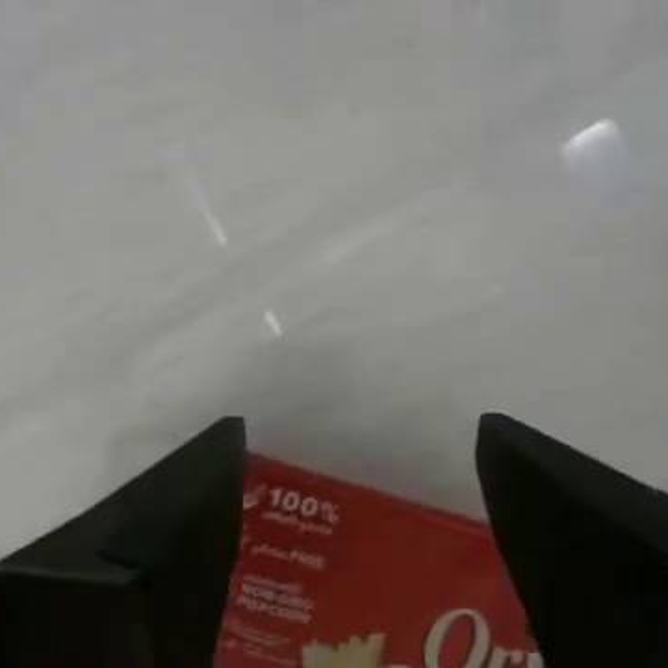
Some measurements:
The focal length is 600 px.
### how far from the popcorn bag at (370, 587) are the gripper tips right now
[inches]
It's 2.0 inches.

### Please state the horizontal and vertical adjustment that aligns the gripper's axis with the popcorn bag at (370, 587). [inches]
It's 0.2 inches right and 1.9 inches down in the gripper's frame.

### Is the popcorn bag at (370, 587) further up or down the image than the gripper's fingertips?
The popcorn bag at (370, 587) is further down in the image.

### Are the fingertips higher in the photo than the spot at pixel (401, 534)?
Yes.

